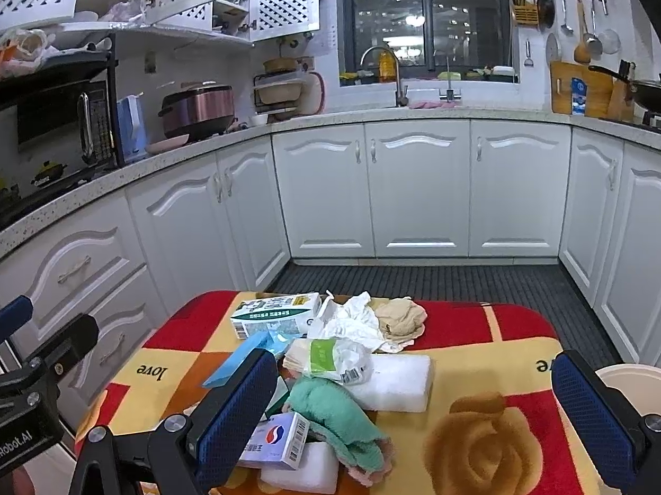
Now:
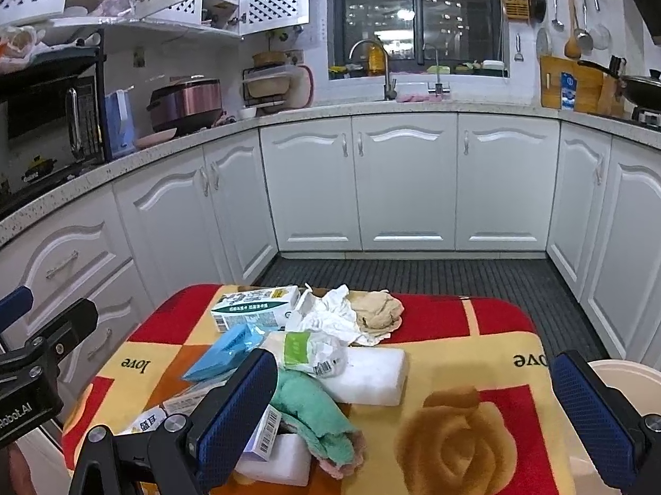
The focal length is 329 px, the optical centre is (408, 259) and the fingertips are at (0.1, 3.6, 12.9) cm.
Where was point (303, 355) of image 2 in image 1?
[330, 363]
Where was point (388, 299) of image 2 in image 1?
[411, 306]
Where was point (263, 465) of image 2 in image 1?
[291, 473]
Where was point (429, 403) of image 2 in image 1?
[455, 409]
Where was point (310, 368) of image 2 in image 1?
[337, 376]
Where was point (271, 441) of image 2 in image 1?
[300, 450]
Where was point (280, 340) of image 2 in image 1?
[305, 348]
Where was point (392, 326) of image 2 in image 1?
[416, 332]
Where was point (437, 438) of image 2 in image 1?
[465, 443]
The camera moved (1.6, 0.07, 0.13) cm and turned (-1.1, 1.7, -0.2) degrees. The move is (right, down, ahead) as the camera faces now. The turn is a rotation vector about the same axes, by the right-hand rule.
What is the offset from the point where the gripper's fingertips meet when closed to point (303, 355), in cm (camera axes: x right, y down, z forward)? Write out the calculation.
Same point in image 1: (330, 363)
Lens distortion: too large to triangulate
Estimated depth: about 27.7 cm
Right of the camera: about -9.5 cm
Down from the camera: about 8.7 cm
Offset = (right, down, depth) - fingertips = (-9.5, 8.7, 27.7) - (0.1, 3.6, 12.9) = (-9.6, 5.1, 14.8) cm
Between the fingers? no
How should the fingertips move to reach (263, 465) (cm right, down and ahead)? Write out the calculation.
Same point in image 1: (291, 473)
Lens distortion: too large to triangulate
Estimated depth: about 19.8 cm
Right of the camera: about -11.2 cm
Down from the camera: about 15.8 cm
Offset = (right, down, depth) - fingertips = (-11.2, 15.8, 19.8) - (0.1, 3.6, 12.9) = (-11.3, 12.2, 6.9) cm
Between the fingers? no
